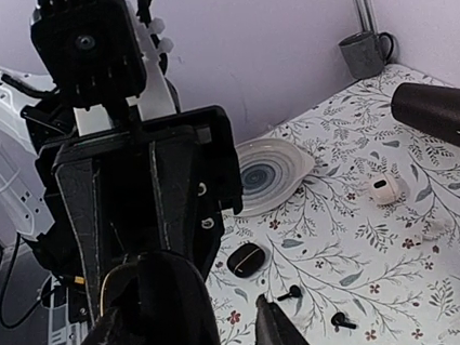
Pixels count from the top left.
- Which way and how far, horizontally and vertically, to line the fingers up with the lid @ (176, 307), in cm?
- 0.4 centimetres left and 0.9 centimetres up.
